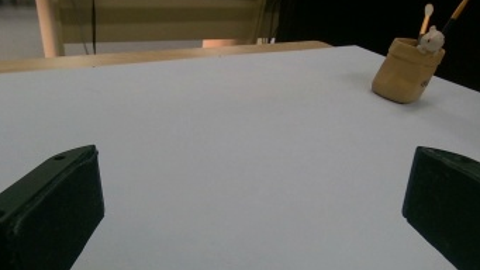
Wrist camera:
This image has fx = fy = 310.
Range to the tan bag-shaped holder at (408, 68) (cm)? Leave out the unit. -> 42.3
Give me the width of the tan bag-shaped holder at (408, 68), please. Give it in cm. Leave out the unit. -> 6.6
